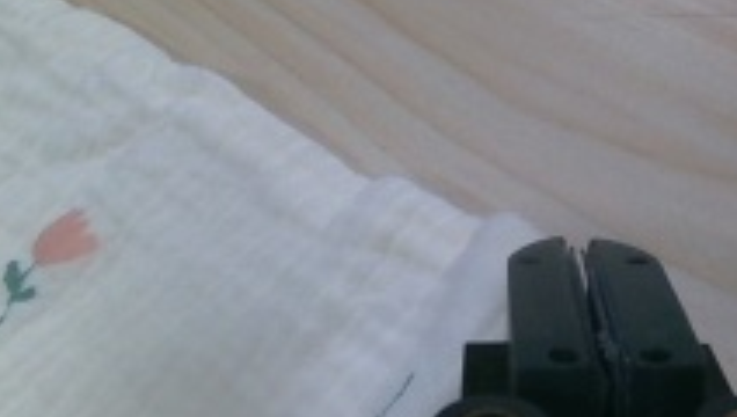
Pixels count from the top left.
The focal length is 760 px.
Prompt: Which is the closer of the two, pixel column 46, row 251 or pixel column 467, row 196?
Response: pixel column 467, row 196

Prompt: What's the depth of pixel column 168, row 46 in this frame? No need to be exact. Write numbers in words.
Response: eight inches

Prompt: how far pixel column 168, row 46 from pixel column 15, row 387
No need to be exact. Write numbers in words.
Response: four inches

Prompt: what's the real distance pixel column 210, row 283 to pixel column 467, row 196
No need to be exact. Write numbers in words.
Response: two inches

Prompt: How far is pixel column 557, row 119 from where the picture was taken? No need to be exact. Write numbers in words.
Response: six inches

